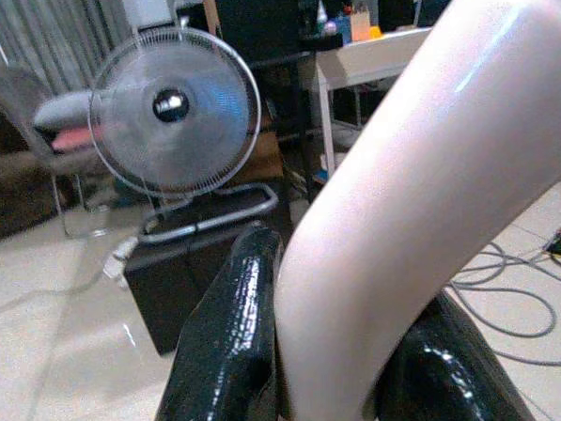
- the spot at 191,153 camera range: 93.6 cm
- distance from camera to the spot at 40,394: 94.7 cm
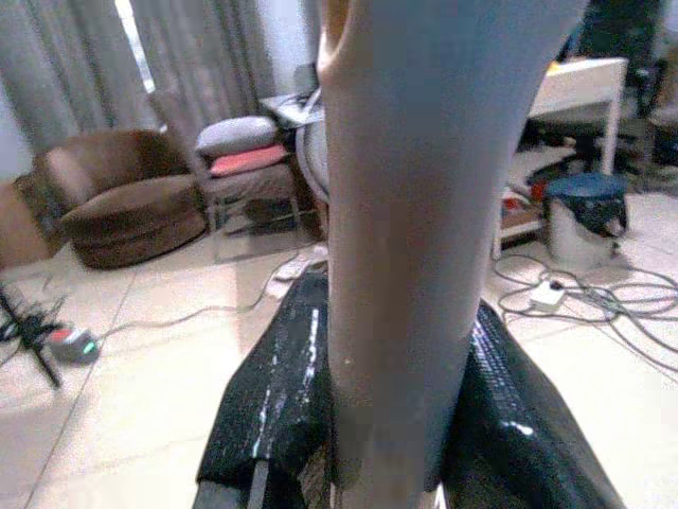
- the spot at 468,329 camera range: 6.1 cm
- distance from camera to the spot at 534,293: 132.7 cm
